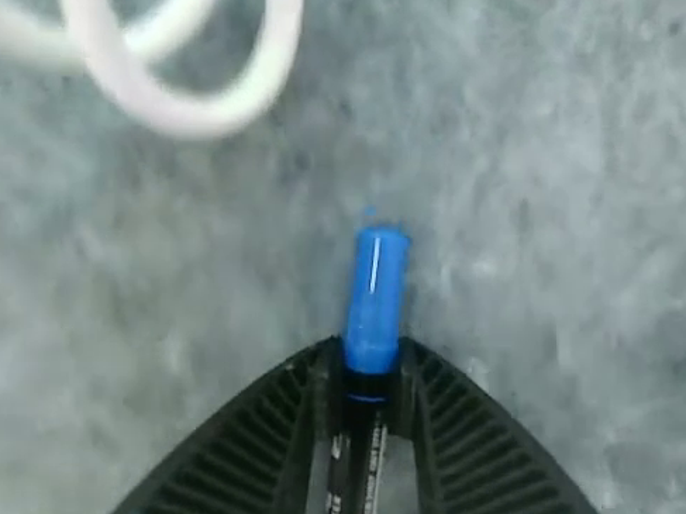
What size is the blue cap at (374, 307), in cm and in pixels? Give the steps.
True span: about 2.7 cm
Opposite edges: (367, 374), (384, 227)
Apparent span = sqrt((384 - 367)^2 + (374 - 227)^2) = 148 px
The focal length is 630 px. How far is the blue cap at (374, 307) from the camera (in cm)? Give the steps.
Depth = focal length * true span / apparent span = 630 * 2.7 / 148 = 11.5 cm
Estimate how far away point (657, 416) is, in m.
0.128
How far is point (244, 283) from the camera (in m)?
0.122
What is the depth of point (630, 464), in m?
0.129
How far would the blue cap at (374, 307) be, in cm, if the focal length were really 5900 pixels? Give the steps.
Depth = focal length * true span / apparent span = 5900 * 2.7 / 148 = 107.6 cm
